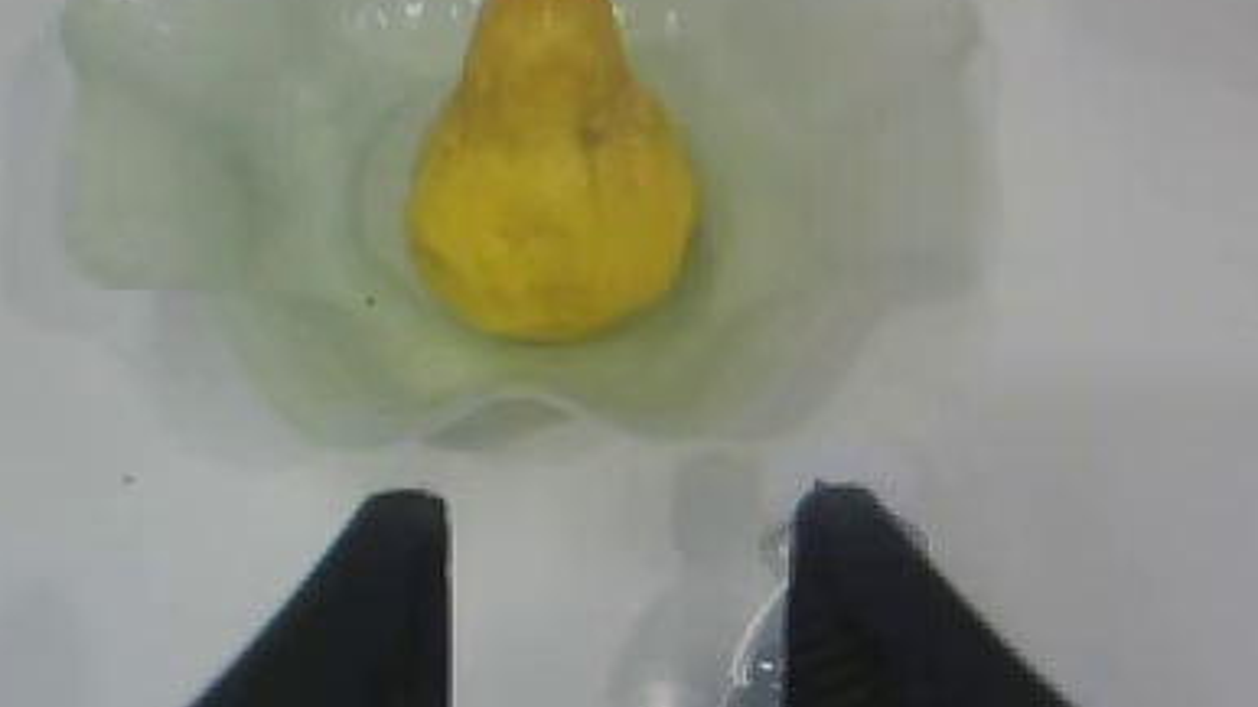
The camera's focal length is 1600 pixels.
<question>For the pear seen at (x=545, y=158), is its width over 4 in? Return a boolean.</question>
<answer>False</answer>
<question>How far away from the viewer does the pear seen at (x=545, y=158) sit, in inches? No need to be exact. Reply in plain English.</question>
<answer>The pear seen at (x=545, y=158) lies at roughly 14 in from the camera.</answer>
